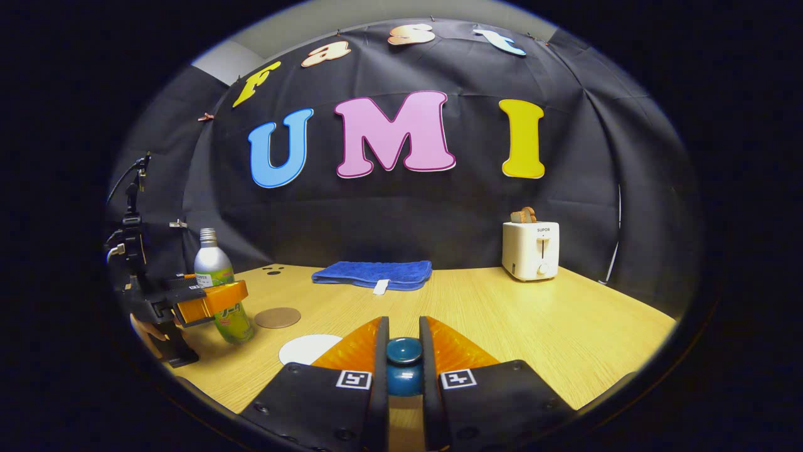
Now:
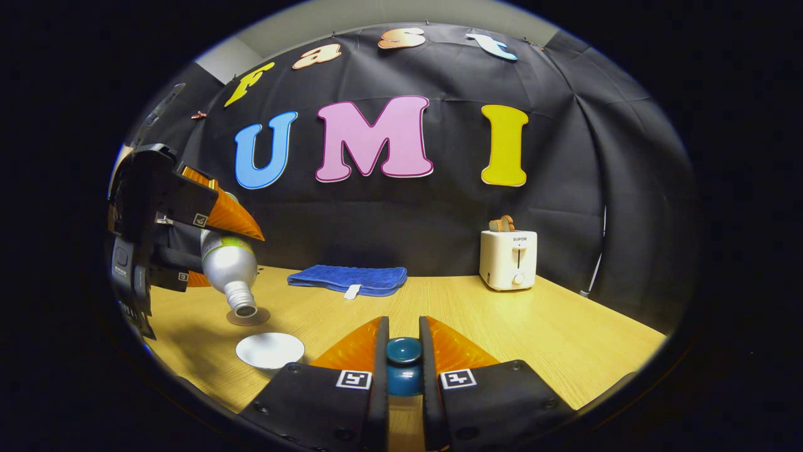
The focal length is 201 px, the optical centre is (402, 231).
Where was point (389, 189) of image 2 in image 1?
[411, 183]
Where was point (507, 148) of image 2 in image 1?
[526, 141]
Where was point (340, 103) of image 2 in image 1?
[357, 99]
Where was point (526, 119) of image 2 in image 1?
[541, 113]
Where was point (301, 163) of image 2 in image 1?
[320, 160]
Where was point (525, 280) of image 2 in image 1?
[549, 270]
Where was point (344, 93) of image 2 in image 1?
[360, 89]
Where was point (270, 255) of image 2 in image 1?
[291, 254]
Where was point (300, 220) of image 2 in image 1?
[322, 217]
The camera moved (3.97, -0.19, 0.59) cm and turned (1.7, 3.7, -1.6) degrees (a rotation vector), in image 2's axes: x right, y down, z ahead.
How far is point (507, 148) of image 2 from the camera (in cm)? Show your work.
Match in image 1: (526, 141)
Lens distortion: too large to triangulate
Depth ≈ 54.5 cm
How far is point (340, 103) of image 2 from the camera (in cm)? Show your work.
Match in image 1: (357, 99)
Lens distortion: too large to triangulate
Depth ≈ 56.5 cm
